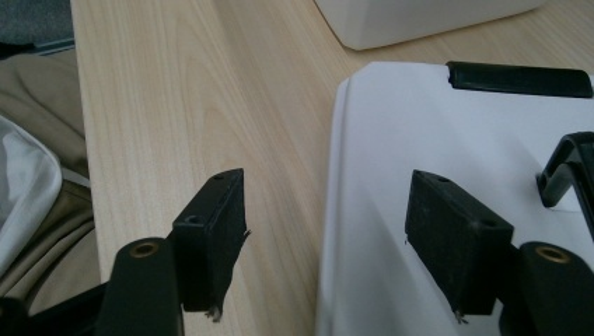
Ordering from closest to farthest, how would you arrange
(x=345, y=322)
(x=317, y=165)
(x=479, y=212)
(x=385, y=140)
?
(x=479, y=212)
(x=345, y=322)
(x=385, y=140)
(x=317, y=165)

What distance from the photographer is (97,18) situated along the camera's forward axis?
0.214 meters

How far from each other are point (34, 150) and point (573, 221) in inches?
13.41

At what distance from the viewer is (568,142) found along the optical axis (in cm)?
8.5

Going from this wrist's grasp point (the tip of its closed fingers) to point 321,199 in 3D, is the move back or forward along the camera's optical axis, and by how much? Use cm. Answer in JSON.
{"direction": "forward", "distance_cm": 4.4}

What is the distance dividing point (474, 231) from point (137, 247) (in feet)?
0.242

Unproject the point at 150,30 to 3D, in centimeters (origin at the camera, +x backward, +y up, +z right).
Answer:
(-20.9, 9.5, -10.1)

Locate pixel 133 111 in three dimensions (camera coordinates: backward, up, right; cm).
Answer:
(-18.1, 3.4, -9.7)

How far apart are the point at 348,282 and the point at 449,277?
44mm

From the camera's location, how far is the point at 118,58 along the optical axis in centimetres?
19.8

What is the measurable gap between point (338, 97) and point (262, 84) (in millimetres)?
53

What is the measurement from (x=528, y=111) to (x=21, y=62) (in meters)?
0.410

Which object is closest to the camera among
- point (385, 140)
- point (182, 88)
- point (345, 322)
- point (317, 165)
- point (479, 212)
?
point (479, 212)

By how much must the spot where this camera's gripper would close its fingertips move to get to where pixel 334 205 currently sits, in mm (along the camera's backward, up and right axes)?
(-24, -10, 8)

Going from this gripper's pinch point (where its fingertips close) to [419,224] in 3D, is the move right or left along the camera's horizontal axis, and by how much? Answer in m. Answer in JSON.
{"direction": "right", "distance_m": 0.028}

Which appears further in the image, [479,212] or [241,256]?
[241,256]

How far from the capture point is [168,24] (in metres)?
0.212

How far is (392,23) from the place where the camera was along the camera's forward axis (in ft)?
0.593

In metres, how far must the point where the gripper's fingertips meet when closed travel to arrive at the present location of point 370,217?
0.027

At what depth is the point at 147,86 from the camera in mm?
189

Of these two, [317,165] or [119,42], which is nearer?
[317,165]

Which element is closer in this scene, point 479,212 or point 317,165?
point 479,212

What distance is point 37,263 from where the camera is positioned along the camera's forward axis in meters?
0.219

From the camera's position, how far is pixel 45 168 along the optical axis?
0.792 feet

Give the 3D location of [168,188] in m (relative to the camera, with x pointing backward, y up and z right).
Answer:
(-0.159, -0.011, -0.067)

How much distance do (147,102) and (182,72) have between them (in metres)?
0.030

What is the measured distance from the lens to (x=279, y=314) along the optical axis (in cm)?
13.3
